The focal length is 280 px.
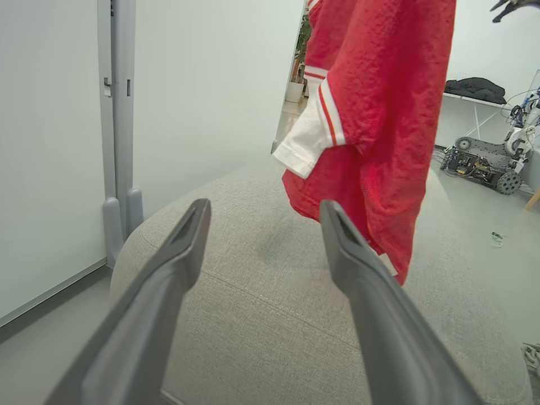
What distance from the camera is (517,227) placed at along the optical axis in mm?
1777

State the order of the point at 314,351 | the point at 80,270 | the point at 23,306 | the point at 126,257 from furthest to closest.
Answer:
the point at 80,270 → the point at 23,306 → the point at 126,257 → the point at 314,351

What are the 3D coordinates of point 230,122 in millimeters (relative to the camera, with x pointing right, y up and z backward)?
(-144, 299, -1007)

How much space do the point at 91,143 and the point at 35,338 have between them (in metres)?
0.409

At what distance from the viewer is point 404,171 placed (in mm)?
254

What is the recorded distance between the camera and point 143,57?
1.874 feet

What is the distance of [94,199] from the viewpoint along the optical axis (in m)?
0.579

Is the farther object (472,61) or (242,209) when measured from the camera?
(472,61)

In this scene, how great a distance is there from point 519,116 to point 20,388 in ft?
11.943

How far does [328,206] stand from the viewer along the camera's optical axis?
0.328 feet

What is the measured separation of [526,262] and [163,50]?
1869 mm

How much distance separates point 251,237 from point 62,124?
0.403 m

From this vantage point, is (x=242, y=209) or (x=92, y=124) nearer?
(x=242, y=209)

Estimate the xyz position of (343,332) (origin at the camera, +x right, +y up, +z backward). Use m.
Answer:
(0.079, -0.138, -0.298)

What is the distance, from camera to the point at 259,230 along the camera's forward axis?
0.395 metres

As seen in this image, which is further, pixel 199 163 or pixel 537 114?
pixel 537 114

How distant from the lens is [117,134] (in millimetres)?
588

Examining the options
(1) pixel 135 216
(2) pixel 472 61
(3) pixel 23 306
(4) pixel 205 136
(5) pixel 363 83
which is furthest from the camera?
(2) pixel 472 61

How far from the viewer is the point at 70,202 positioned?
0.529 m

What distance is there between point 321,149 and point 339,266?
0.204 m

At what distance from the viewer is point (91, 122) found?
0.516m

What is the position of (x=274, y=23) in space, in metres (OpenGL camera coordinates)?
(0.022, 0.718, -1.065)

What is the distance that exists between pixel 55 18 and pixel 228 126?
0.642 m
